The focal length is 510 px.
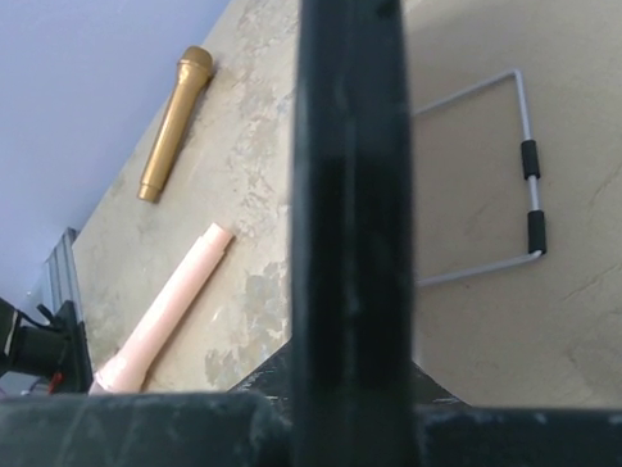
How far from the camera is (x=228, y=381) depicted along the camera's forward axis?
0.458m

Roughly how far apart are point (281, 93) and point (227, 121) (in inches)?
4.04

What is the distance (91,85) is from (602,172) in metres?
0.784

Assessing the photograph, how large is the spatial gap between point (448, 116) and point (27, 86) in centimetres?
69.1

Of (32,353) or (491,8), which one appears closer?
(491,8)

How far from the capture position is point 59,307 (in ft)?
2.714

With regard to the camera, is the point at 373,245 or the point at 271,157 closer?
the point at 373,245

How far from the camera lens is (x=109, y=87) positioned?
2.779ft

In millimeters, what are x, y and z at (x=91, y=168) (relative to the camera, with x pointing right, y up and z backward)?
(-377, 111, -900)

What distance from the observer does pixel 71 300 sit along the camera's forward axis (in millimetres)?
797

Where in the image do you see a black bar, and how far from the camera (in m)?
(345,190), 0.046 m

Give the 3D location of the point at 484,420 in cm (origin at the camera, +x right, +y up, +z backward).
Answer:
(1.1, -1.2, -3.2)

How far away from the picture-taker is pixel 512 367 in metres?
0.281

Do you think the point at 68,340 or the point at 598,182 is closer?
the point at 598,182

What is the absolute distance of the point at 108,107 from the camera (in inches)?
33.89

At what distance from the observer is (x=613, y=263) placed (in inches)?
10.32

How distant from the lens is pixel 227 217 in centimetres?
57.1

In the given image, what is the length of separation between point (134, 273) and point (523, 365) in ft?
1.787
